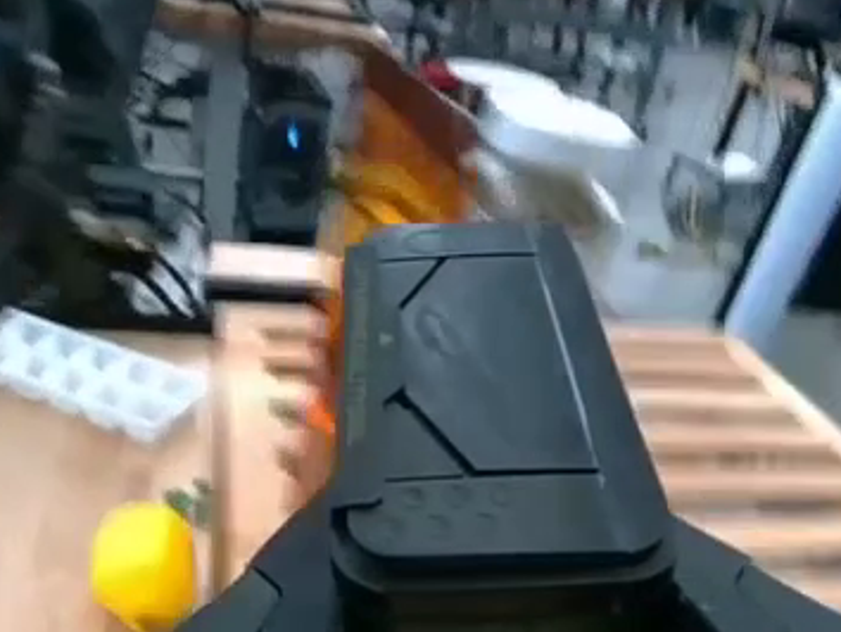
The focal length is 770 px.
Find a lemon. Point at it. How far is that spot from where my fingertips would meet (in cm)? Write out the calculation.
Where the fingertips would meet: pixel (472, 511), depth ≈ 10.9 cm
Lemon: pixel (146, 542), depth ≈ 36.6 cm
Forward = object depth - fingertip depth = 36.6 - 10.9 = 25.7 cm
Right of the fingertips ≈ -13.0 cm
Down from the fingertips ≈ 5.9 cm
Straight-line distance = sqrt(forward^2 + right^2 + down^2) = sqrt(25.7^2 + (-13.0)^2 + 5.9^2) = 29.4 cm
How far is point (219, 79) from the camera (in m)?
2.01
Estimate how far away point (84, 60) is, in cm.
45.8
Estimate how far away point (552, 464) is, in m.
0.08
